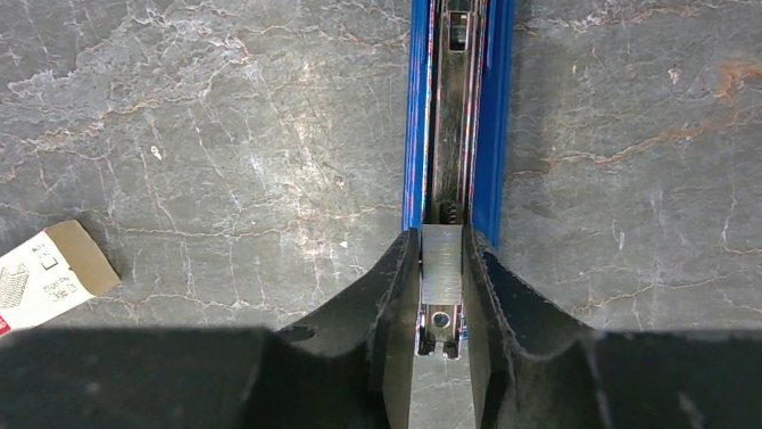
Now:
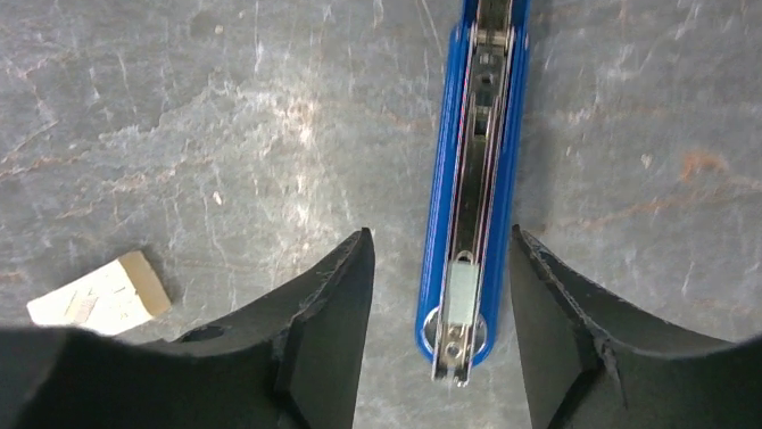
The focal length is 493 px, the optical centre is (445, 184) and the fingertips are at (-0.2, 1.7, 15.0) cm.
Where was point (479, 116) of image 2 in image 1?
[454, 24]
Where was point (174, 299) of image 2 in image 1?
[122, 274]
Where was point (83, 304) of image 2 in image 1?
[13, 283]
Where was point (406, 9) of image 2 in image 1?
out of view
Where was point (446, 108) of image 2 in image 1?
[415, 20]
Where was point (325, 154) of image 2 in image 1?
[276, 90]
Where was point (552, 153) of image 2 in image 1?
[553, 72]
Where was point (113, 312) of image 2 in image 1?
[48, 291]
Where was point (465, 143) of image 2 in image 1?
[439, 60]
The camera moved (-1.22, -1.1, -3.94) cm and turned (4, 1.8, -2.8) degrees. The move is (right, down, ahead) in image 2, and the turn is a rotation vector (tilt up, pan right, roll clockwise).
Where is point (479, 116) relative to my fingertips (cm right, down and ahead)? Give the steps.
In image 1: (454, 24)
Lens distortion: small
With the camera's turn undone = (454, 24) rotated by (-4, -1.8, 2.8) degrees = (445, 62)
Shift in y = 62 - 116 = -54 px
Pixels from centre = 62 - 184 = -122 px
Depth = (focal length * move down - pixels from centre * move ahead) / shift = (493 * (-1.1) - (-122) * (-3.94)) / (-54) = (-542.3 - 480.68) / (-54) = -1022.98 / (-54) = 18.9 cm
Right of the camera = (x - centre x) * depth / focal length = (479 - 445) * 18.9 / 493 = 1.3 cm
Down from the camera = (y - centre y) * depth / focal length = (116 - 184) * 18.9 / 493 = -2.6 cm
From the fingertips = (right, down, depth) - fingertips = (1.3, -2.6, 18.9) - (-0.2, 1.7, 15.0) = (1.5, -4.3, 3.9) cm
Between the fingers? no
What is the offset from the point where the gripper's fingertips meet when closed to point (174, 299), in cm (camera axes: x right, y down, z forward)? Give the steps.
In image 1: (122, 274)
Lens distortion: small
With the camera's turn undone = (122, 274) rotated by (-4, -1.8, 2.8) degrees = (89, 295)
Shift in x = 89 - 174 = -85 px
Pixels from centre = 89 - 445 = -356 px
Depth = (focal length * move right - pixels from centre * move ahead) / shift = (493 * (-1.22) - (-356) * (-3.94)) / (-85) = (-601.46 - 1402.64) / (-85) = -2004.1 / (-85) = 23.6 cm
Right of the camera = (x - centre x) * depth / focal length = (174 - 445) * 23.6 / 493 = -13.0 cm
Down from the camera = (y - centre y) * depth / focal length = (299 - 184) * 23.6 / 493 = 5.5 cm
From the fingertips = (right, down, depth) - fingertips = (-13.0, 5.5, 23.6) - (-0.2, 1.7, 15.0) = (-12.8, 3.8, 8.6) cm
Between the fingers? no
